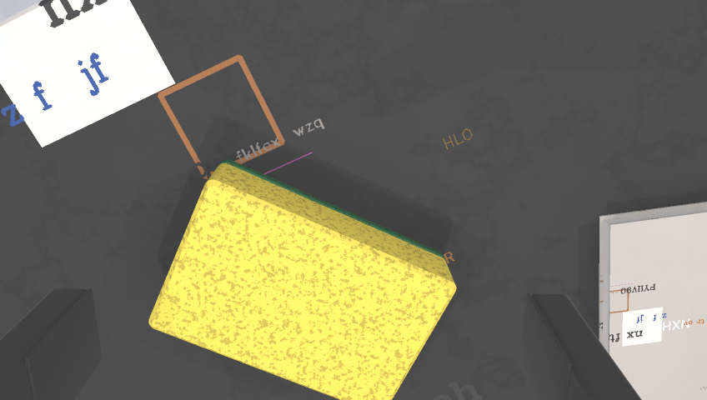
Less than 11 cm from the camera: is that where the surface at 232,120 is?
No
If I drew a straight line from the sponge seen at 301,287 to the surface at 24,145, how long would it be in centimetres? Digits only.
13.9
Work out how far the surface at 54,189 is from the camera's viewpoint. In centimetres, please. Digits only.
26.6
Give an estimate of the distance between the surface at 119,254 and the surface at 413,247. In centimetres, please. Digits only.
13.9
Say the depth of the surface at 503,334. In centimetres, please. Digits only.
29.6
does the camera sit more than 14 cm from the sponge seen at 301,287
Yes
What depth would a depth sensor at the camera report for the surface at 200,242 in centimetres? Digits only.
23.8
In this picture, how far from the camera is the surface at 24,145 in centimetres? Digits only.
25.9
